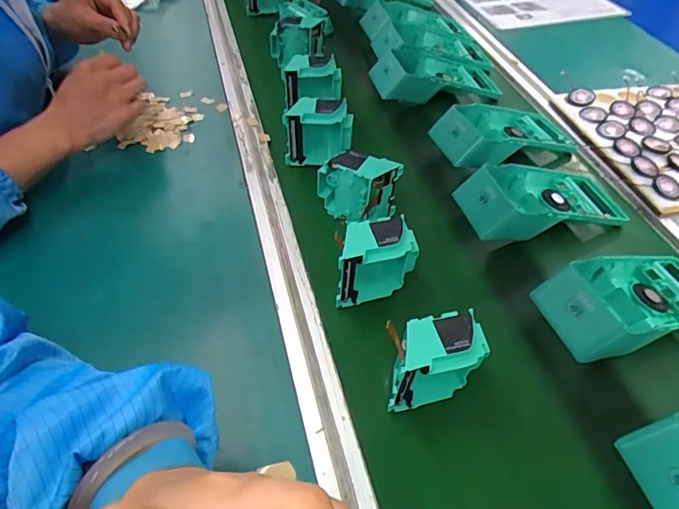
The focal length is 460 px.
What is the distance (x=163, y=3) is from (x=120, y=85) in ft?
1.404

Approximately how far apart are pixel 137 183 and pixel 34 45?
199 millimetres

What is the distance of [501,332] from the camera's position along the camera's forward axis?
0.429 m

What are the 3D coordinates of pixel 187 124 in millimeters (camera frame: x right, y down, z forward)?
(-204, -175, 613)

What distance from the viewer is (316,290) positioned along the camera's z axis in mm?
470

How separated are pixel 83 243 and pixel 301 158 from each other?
0.270 metres

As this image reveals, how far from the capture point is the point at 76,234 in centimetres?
52.2

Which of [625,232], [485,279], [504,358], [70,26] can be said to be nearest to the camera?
[504,358]

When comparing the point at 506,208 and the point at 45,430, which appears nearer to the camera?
the point at 45,430

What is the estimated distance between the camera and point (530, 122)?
635mm

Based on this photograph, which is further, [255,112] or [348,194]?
[255,112]

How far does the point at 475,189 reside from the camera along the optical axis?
497 mm

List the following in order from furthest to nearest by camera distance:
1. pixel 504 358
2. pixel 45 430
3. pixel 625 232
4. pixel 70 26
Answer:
pixel 70 26
pixel 625 232
pixel 504 358
pixel 45 430

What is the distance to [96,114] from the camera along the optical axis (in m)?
0.505

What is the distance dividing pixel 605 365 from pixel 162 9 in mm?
903

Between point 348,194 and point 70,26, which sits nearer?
point 348,194

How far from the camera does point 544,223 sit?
0.481 metres

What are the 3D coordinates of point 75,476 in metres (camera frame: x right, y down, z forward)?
(-0.120, 0.101, 0.207)

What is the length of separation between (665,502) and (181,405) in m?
0.326

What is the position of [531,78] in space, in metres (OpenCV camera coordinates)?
(0.324, -0.297, 0.786)

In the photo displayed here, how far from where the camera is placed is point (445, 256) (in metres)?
0.502

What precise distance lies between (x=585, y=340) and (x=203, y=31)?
744 mm

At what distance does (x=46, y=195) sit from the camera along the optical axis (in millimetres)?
536
